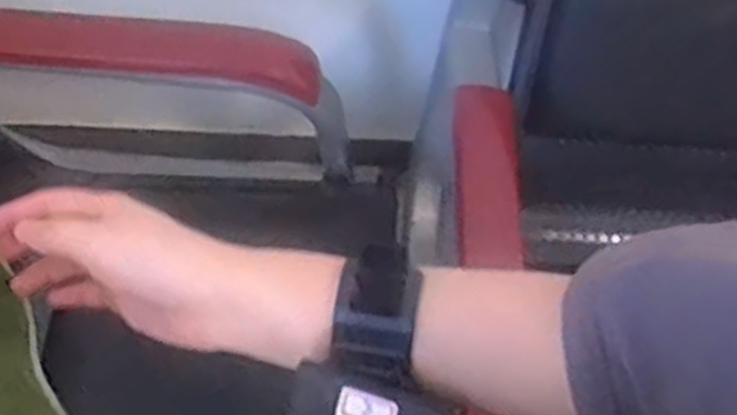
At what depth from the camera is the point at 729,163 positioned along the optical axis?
1.073 m

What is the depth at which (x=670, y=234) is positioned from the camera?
392 mm

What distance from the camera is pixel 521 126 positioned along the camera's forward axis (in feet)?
3.429

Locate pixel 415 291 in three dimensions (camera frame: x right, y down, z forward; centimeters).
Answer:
(2.0, 3.7, 40.7)

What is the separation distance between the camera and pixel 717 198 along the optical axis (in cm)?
110.4

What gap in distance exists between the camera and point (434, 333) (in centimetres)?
40.1

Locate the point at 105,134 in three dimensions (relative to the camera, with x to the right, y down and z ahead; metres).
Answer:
(-0.408, -0.114, 1.370)

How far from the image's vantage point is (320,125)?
3.412ft

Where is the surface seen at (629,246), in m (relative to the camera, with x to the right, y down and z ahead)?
(0.111, 0.016, 0.393)

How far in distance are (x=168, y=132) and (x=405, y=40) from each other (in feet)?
1.380

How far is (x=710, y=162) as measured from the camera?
107.6 cm

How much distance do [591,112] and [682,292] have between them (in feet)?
2.374

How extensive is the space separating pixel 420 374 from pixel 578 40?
26.41 inches

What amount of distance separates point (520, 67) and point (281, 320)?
66.6 centimetres

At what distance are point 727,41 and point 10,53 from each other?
769mm

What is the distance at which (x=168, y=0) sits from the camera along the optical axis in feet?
3.944

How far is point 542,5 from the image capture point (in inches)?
38.06
